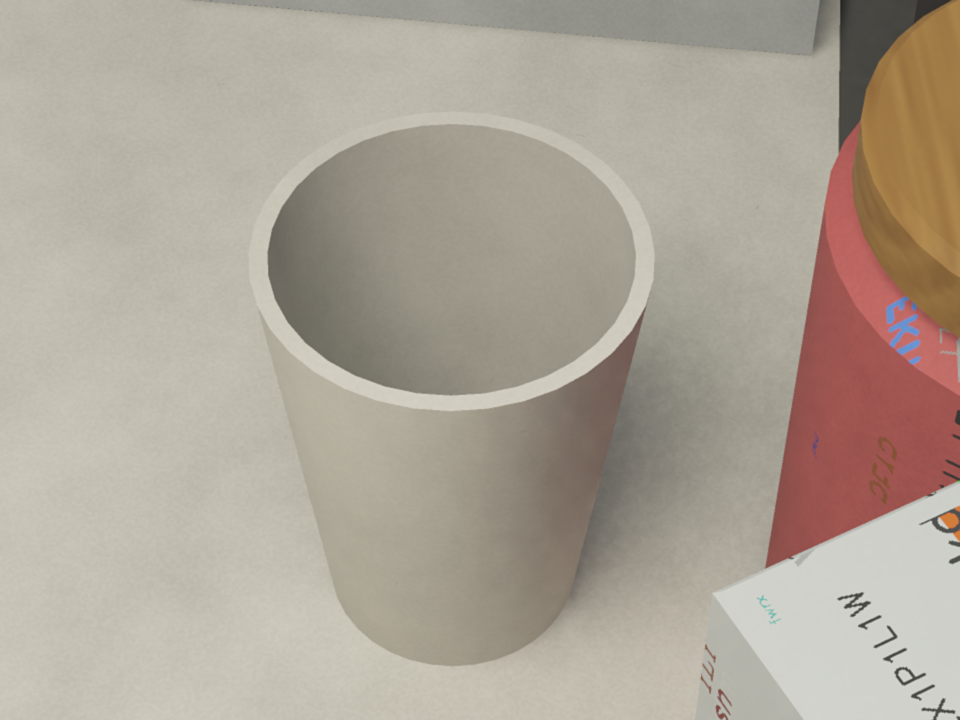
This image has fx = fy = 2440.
Q: Of the two, the cup at (452,310) and the spot at (730,261), which one is farther back? Use a full sentence.
A: Of the cup at (452,310) and the spot at (730,261), the one farther from the camera is the spot at (730,261).
Q: Work out how far the spot at (123,543) is from the camera's viewpoint. Answer in cm. Use a full sentence.
A: From the look of it, the spot at (123,543) is 46.2 cm from the camera.
Q: Next: the spot at (884,469) or the spot at (513,360), which is closer to the camera? Use a full sentence.
A: Of the spot at (884,469) and the spot at (513,360), nearest the camera position is the spot at (884,469).
Q: The spot at (865,526) or the spot at (600,431): which one is nearer the camera? Use a full sentence.
A: Between the spot at (600,431) and the spot at (865,526), the nearer to the camera turns out to be the spot at (865,526).
Q: What's the range from the camera to the spot at (920,110) in cm? Use a full sentence.
A: From the look of it, the spot at (920,110) is 35.2 cm from the camera.
Q: How far off is the cup at (452,310) from the spot at (600,431) in cm? Use a full sentence.
A: distance from the spot at (600,431) to the cup at (452,310) is roughly 5.1 cm
